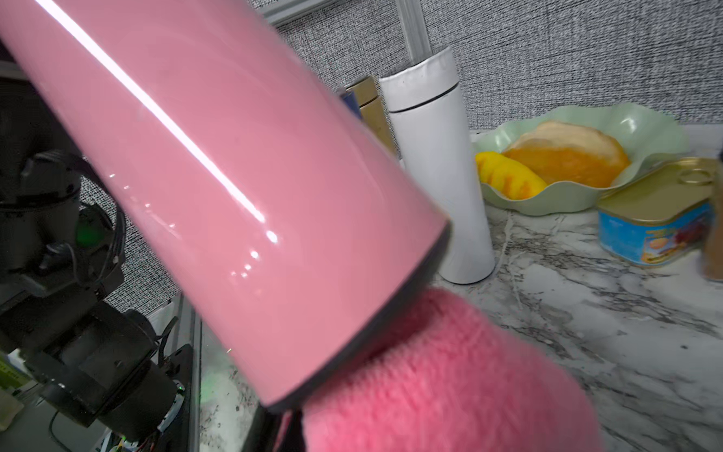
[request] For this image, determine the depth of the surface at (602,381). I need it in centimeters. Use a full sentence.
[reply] The surface at (602,381) appears at a camera distance of 21.5 cm.
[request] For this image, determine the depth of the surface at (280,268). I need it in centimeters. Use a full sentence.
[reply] The surface at (280,268) appears at a camera distance of 5.5 cm.
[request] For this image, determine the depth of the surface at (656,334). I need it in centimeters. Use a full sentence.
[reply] The surface at (656,334) appears at a camera distance of 22.6 cm.
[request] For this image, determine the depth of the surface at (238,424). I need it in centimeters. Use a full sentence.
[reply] The surface at (238,424) appears at a camera distance of 29.3 cm.
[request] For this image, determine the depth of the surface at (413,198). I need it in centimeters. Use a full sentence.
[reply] The surface at (413,198) appears at a camera distance of 6.4 cm.
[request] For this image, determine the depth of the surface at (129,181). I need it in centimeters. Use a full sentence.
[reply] The surface at (129,181) appears at a camera distance of 6.0 cm.
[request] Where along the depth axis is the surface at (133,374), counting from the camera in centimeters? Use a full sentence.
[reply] From the viewpoint of this photo, the surface at (133,374) is 27.7 cm away.
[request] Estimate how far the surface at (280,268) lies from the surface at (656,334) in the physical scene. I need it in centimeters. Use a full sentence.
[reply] The vector from the surface at (656,334) to the surface at (280,268) has a length of 30.1 cm.
